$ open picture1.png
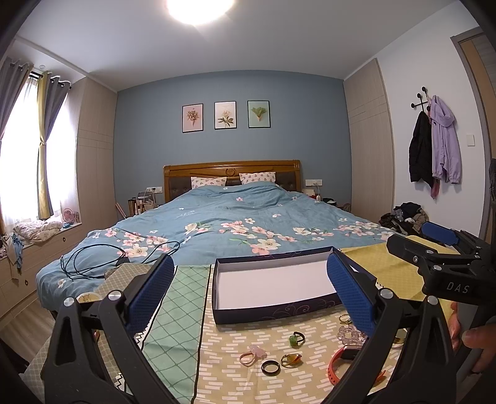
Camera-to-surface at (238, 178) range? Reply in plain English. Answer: As far as I can tell, the surface at (238, 178) is 2.38 m from the camera.
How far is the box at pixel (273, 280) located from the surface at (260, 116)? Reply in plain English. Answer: The direct distance between the box at pixel (273, 280) and the surface at (260, 116) works out to 2.42 m.
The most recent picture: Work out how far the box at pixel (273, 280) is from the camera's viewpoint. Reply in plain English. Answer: Along the camera's viewing axis, the box at pixel (273, 280) is 0.38 m out.
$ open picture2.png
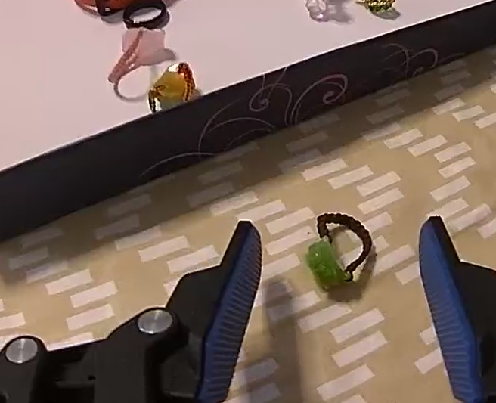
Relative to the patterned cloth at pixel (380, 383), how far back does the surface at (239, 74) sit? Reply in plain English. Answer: The surface at (239, 74) sits deeper in the scene than the patterned cloth at pixel (380, 383), by 0.07 m.
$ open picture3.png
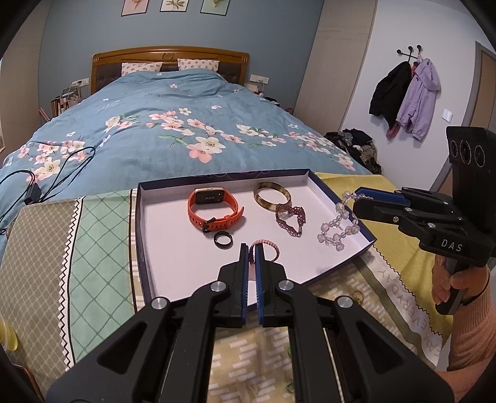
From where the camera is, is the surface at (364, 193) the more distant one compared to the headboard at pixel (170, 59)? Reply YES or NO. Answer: NO
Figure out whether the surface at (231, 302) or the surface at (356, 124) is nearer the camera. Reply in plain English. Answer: Weighing the surface at (356, 124) against the surface at (231, 302) for camera distance, the nearer is the surface at (231, 302).
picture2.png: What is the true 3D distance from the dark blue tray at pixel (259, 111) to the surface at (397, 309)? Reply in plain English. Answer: The 3D distance between the dark blue tray at pixel (259, 111) and the surface at (397, 309) comes to 0.08 m.
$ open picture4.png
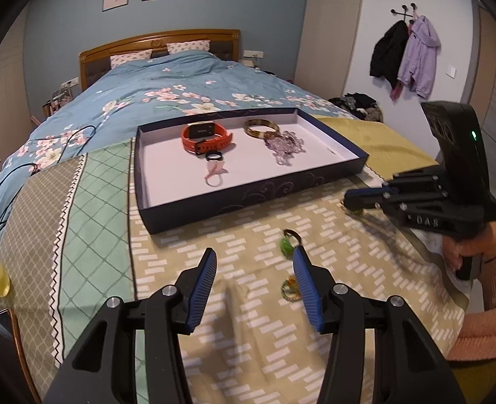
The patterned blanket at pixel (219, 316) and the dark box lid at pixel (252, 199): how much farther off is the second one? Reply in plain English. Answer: Depth-wise, the dark box lid at pixel (252, 199) exceeds the patterned blanket at pixel (219, 316) by 0.07 m.
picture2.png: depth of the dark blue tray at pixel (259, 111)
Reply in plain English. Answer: The image puts the dark blue tray at pixel (259, 111) at a depth of 0.16 m.
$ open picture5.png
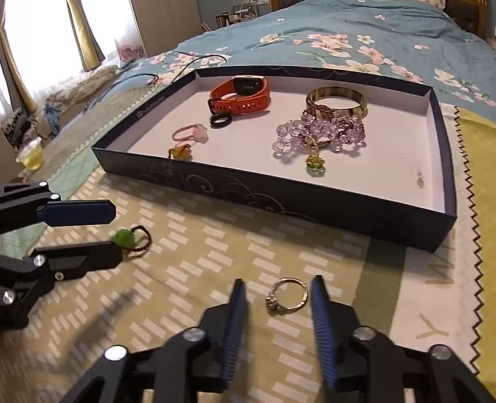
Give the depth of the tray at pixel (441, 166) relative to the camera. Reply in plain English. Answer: From the viewpoint of this photo, the tray at pixel (441, 166) is 0.14 m away.
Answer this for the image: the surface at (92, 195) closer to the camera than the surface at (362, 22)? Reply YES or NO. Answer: YES
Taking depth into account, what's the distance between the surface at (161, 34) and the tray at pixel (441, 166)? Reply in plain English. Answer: The Euclidean distance from the surface at (161, 34) to the tray at pixel (441, 166) measures 2.77 m.
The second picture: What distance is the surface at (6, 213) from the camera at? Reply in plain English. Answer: The depth of the surface at (6, 213) is 0.14 m.
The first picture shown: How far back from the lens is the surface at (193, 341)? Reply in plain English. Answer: The z-distance from the camera to the surface at (193, 341) is 0.21 m.
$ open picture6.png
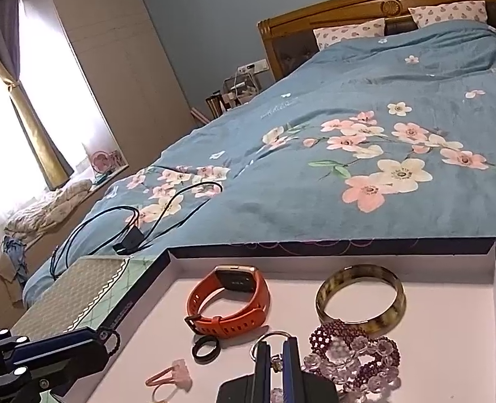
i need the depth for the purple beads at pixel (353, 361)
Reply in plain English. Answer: The image puts the purple beads at pixel (353, 361) at a depth of 0.18 m.
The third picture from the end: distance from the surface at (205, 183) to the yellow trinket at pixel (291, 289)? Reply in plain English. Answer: The yellow trinket at pixel (291, 289) lies at a distance from the surface at (205, 183) of about 0.14 m.
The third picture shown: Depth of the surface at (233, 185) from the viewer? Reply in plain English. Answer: The z-distance from the camera to the surface at (233, 185) is 0.30 m.
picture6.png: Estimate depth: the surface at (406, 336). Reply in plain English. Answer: In camera coordinates, the surface at (406, 336) has a depth of 0.19 m.
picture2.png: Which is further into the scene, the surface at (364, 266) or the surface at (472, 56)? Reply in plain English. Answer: Of the surface at (364, 266) and the surface at (472, 56), the one farther from the camera is the surface at (472, 56).
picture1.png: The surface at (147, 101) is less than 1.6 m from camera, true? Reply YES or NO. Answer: NO
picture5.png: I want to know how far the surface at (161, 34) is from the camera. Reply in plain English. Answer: The estimated depth of the surface at (161, 34) from the camera is 2.11 m.
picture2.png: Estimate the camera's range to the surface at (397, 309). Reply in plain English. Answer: The surface at (397, 309) sits 0.14 m from the camera.
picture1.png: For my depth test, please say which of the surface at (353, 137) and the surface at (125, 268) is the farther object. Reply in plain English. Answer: Comparing how far the surface at (353, 137) and the surface at (125, 268) are from the camera, the farther is the surface at (353, 137).
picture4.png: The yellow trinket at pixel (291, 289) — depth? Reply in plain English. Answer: The image puts the yellow trinket at pixel (291, 289) at a depth of 0.14 m.
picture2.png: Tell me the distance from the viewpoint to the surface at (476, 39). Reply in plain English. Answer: Measured from the camera, the surface at (476, 39) is 0.19 m away.
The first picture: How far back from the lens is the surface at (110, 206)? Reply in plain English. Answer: The z-distance from the camera to the surface at (110, 206) is 2.29 m.
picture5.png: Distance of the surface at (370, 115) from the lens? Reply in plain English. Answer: Measured from the camera, the surface at (370, 115) is 0.23 m away.
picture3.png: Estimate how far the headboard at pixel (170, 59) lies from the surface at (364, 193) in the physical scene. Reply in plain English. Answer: A straight line from the surface at (364, 193) to the headboard at pixel (170, 59) would be 2.19 m long.
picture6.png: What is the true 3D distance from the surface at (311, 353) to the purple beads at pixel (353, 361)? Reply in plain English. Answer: The real-world distance between the surface at (311, 353) and the purple beads at pixel (353, 361) is approximately 0.03 m.
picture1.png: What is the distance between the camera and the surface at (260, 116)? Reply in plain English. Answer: The surface at (260, 116) lies at roughly 2.43 m from the camera.
